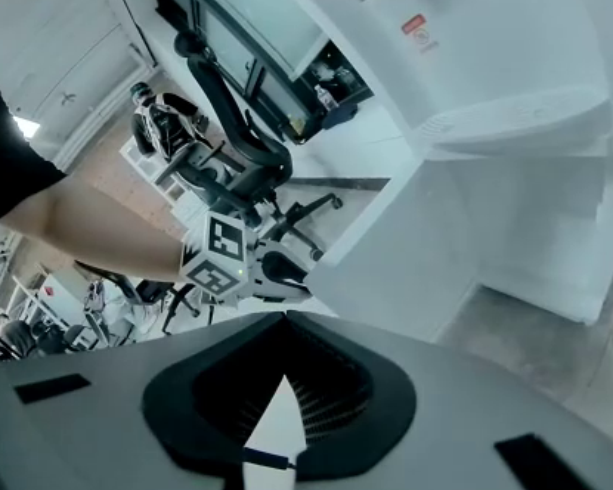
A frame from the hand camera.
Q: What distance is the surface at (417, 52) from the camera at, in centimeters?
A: 19.3
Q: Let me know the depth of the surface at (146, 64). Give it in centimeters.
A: 203.7
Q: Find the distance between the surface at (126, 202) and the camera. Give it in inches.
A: 105.7
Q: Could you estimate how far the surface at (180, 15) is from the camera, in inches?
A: 55.8
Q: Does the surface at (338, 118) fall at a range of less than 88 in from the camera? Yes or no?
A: yes
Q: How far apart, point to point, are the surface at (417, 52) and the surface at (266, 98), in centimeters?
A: 224.5
